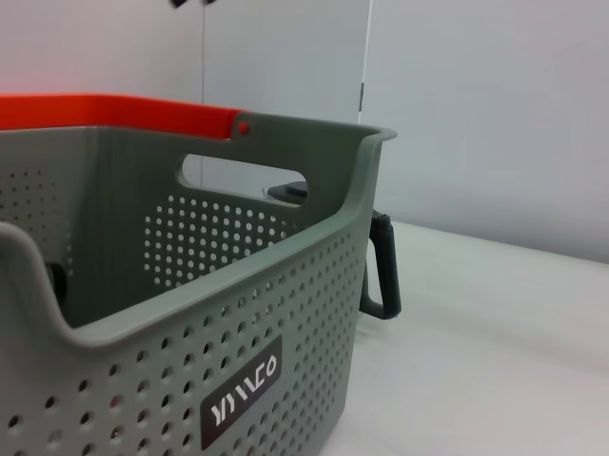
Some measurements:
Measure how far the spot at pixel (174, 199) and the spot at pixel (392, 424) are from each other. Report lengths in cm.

23.1

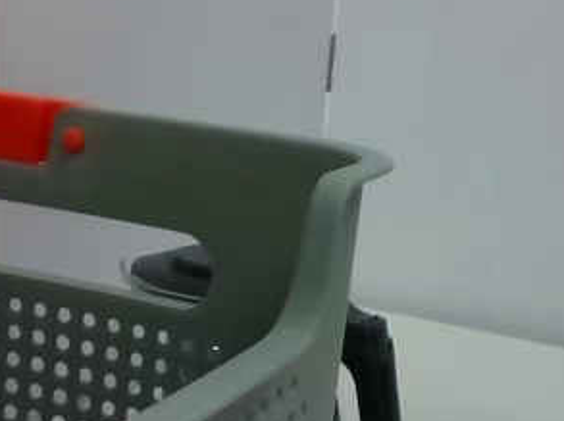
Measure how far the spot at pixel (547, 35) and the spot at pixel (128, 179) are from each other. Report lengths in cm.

52.1

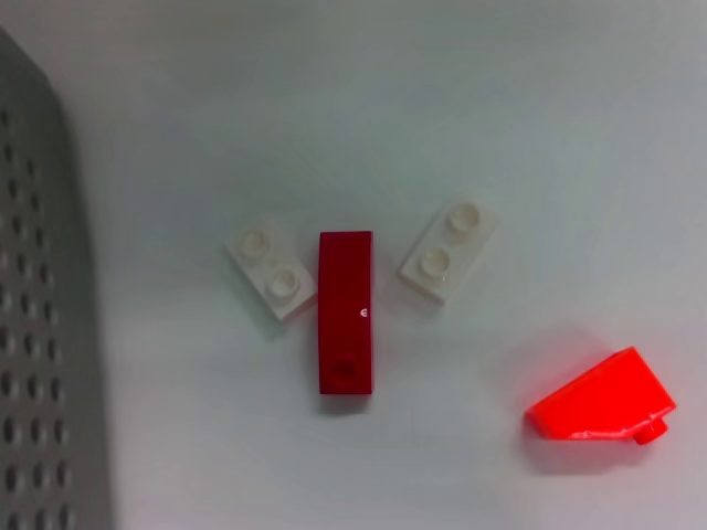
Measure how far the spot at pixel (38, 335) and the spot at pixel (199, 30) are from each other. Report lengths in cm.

12.3

